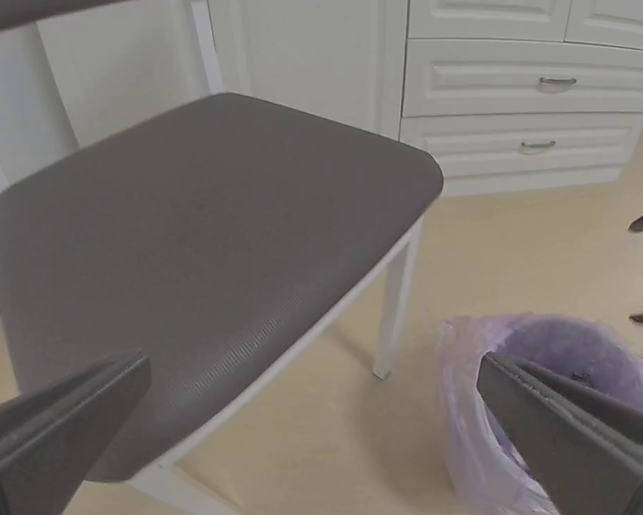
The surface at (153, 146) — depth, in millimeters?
The camera is 374 millimeters from the surface at (153, 146).
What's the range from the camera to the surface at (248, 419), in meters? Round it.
I'd say 0.60 meters.
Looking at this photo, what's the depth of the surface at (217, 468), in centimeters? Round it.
54 centimeters from the camera.
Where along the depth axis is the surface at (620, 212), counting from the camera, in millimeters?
895 millimeters or so.
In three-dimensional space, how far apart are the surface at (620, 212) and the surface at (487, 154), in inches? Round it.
Looks like 19 inches.
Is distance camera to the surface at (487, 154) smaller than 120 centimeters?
Yes
